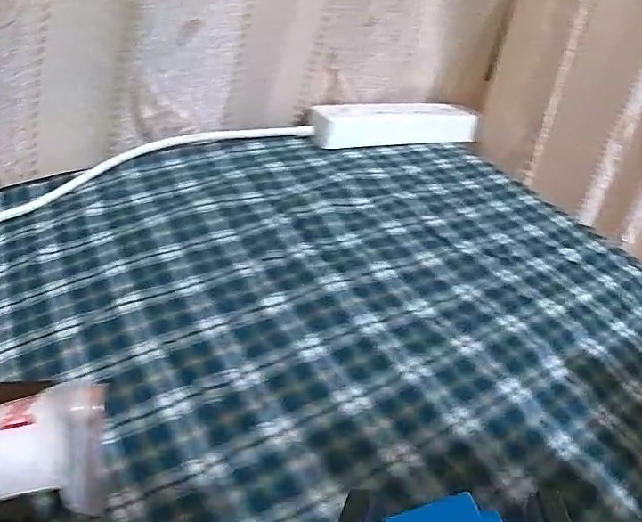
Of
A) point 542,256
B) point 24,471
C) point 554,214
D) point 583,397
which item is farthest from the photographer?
point 554,214

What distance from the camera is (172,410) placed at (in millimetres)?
235

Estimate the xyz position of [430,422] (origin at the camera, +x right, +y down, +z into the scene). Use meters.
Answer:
(0.049, 0.074, 0.239)

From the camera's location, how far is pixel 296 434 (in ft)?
0.751

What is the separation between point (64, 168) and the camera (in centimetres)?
41.0

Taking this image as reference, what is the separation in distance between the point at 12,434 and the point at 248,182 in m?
0.280

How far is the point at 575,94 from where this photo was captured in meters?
0.556

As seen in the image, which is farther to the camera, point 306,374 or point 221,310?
point 221,310

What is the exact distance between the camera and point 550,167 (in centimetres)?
61.7

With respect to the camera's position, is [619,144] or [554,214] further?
[619,144]

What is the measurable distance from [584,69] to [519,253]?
30.6cm

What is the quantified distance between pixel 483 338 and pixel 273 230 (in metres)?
0.155

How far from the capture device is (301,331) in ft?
0.935

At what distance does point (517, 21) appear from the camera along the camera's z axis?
1.561 ft

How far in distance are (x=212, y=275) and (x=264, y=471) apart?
0.140m

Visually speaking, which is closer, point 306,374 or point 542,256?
point 306,374

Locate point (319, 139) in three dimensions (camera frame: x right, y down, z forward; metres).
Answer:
(-0.005, -0.111, 0.493)

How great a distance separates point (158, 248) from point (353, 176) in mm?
173

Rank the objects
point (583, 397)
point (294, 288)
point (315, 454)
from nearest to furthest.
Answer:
point (315, 454), point (583, 397), point (294, 288)

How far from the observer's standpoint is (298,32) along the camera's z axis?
443 millimetres

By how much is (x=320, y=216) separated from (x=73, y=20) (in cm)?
23.9

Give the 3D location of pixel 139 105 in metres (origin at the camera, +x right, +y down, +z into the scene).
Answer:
(-0.149, -0.127, 0.411)

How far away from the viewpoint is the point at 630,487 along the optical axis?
0.689ft
